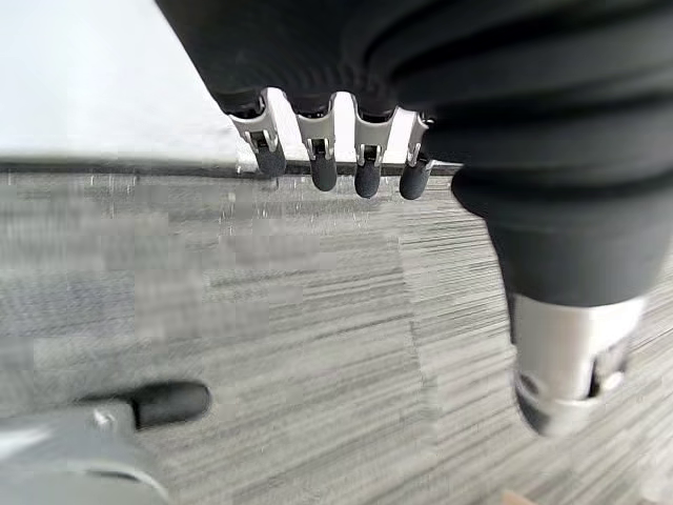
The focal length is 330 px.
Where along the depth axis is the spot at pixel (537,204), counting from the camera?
Approximately 6.9cm.
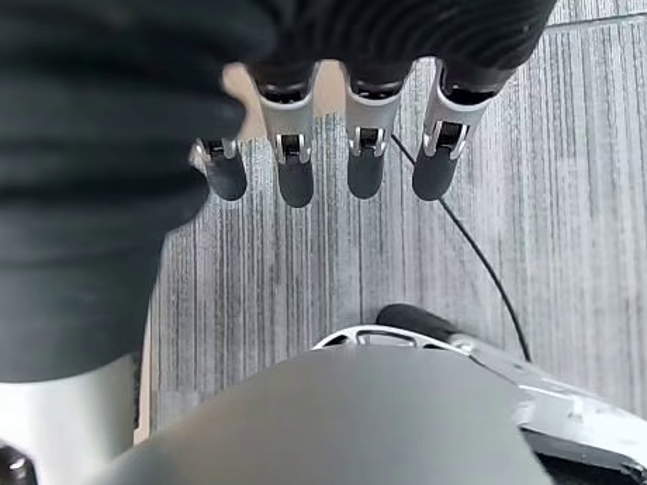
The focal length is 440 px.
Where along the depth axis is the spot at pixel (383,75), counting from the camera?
Approximately 13.4cm.
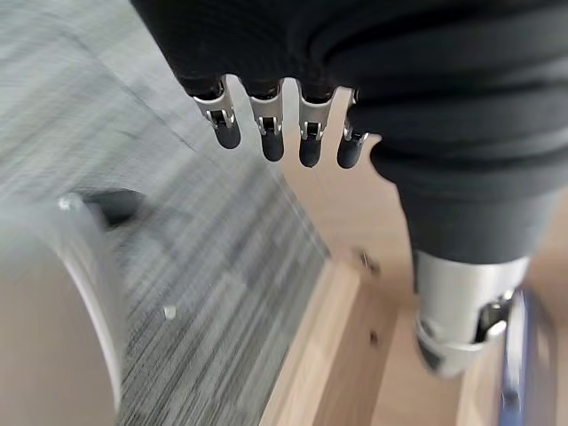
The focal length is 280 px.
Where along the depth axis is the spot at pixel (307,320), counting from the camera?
Approximately 73.1cm.
